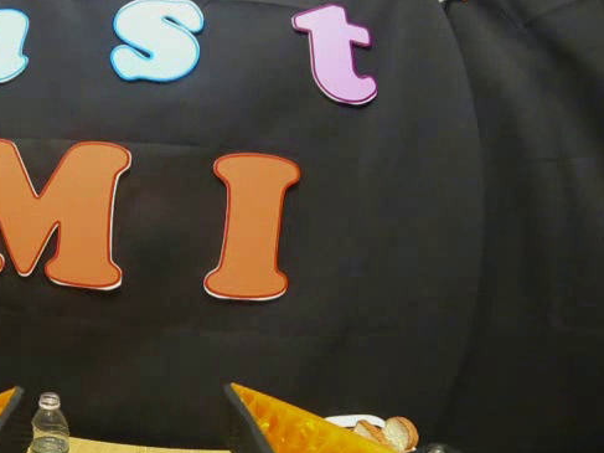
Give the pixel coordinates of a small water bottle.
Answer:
(50, 437)

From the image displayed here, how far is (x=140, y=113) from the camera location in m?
0.65

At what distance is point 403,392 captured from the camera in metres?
0.82

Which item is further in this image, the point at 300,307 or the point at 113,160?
the point at 300,307

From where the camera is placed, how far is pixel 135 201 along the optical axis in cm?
64.6

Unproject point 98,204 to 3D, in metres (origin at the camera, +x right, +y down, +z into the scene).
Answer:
(-0.349, -0.044, 0.621)

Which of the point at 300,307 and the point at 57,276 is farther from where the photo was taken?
the point at 300,307

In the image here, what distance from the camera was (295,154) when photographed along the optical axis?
74.0 centimetres

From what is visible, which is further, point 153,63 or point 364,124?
point 364,124

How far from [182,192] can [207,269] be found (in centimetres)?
16.1

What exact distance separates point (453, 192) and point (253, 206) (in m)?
0.46

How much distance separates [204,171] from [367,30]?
0.54 m

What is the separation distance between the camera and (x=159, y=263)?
2.168 ft

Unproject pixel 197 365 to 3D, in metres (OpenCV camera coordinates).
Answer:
(-0.174, 0.294, 0.685)

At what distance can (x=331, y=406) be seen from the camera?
30.29 inches

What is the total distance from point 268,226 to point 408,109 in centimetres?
42.7

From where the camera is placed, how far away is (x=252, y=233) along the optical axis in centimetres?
71.4

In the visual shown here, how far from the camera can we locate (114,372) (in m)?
0.64
